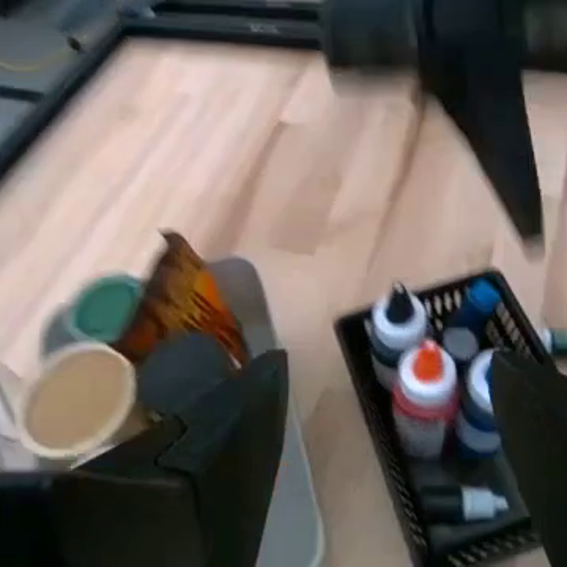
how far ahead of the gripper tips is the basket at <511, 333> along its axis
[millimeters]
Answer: 199
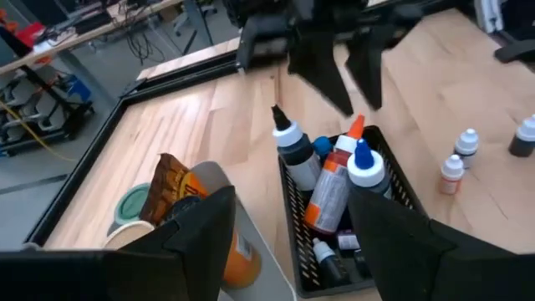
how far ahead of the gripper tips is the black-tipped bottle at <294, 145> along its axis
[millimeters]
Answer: 155
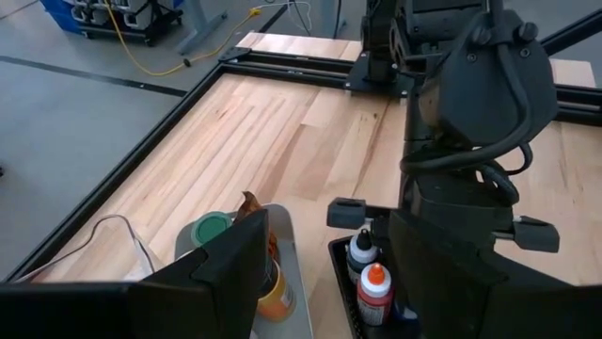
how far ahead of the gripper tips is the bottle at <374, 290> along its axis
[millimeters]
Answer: 122
